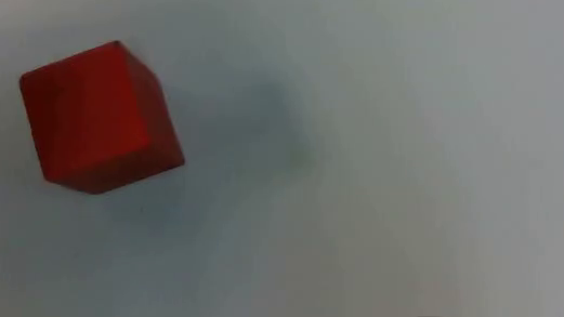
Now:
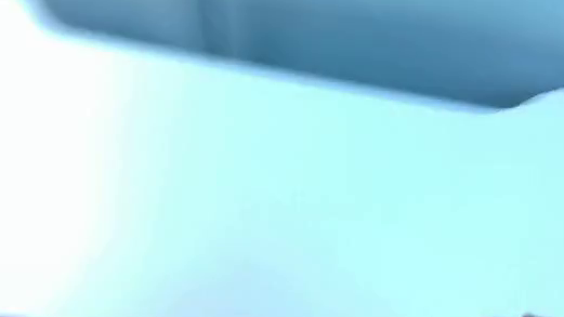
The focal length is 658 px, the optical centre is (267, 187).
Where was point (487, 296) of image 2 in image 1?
out of view
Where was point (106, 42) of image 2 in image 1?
out of view
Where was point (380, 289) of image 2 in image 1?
out of view
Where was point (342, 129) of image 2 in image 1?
out of view
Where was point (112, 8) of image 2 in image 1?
out of view
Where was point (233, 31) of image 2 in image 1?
out of view
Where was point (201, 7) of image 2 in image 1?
out of view
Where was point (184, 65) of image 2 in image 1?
out of view
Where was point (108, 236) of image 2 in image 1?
out of view
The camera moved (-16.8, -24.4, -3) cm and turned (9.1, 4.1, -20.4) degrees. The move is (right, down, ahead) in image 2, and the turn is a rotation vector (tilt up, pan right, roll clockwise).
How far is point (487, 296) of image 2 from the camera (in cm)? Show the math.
In image 1: out of view, so can't triangulate
Depth by eye ≈ 43.2 cm
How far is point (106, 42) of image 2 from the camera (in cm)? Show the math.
In image 1: out of view, so can't triangulate
Depth by eye ≈ 50.0 cm
